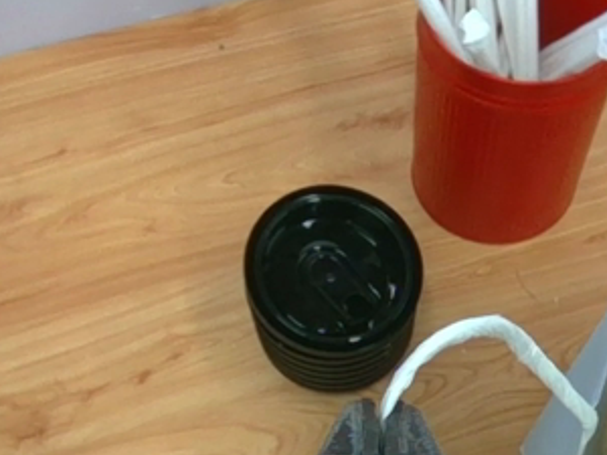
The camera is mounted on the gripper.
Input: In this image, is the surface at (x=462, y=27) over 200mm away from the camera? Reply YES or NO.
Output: YES.
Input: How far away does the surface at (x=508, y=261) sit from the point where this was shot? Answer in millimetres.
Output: 529mm.
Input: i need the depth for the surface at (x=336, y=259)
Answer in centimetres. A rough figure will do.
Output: 45cm.
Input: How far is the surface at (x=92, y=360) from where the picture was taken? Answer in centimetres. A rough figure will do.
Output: 52cm.
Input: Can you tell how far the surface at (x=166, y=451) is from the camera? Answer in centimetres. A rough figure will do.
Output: 49cm.
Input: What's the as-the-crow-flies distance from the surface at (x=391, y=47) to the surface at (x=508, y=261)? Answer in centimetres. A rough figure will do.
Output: 18cm.
